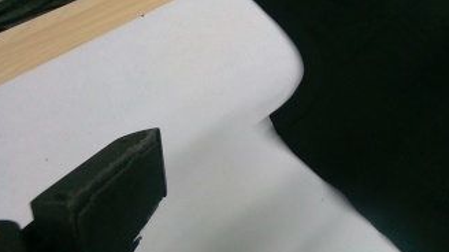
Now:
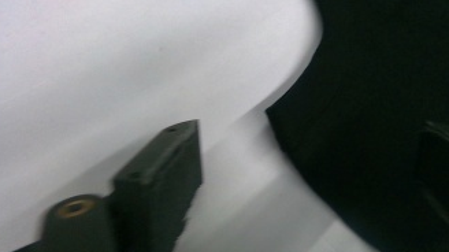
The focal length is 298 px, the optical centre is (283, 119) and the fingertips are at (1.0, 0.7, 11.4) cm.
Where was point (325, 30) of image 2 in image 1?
[305, 69]
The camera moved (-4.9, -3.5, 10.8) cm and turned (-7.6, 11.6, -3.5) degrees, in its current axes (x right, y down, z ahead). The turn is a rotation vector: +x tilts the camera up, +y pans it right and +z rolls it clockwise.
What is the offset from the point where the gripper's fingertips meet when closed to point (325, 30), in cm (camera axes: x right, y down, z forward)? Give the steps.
Same point in image 1: (305, 69)
Lens distortion: small
Corrected for the turn = (305, 69) rotated by (7.6, -11.6, 3.5) degrees = (248, 26)
Parallax in x = 248 - 325 = -77 px
Pixels from centre = 248 - 283 = -35 px
Depth = (focal length · move right - pixels from centre · move ahead) / parallax = (298 · (-4.9) - (-35) · 10.8) / (-77) = (-1460.2 - (-378)) / (-77) = -1082.2 / (-77) = 14.1 cm
Right of the camera = (x - centre x) · depth / focal length = (325 - 283) · 14.1 / 298 = 2.0 cm
Down from the camera = (y - centre y) · depth / focal length = (30 - 119) · 14.1 / 298 = -4.2 cm
From the fingertips = (right, down, depth) - fingertips = (2.0, -4.2, 14.1) - (1.0, 0.7, 11.4) = (1.0, -4.9, 2.7) cm
Would the fingertips close on that exact spot? no
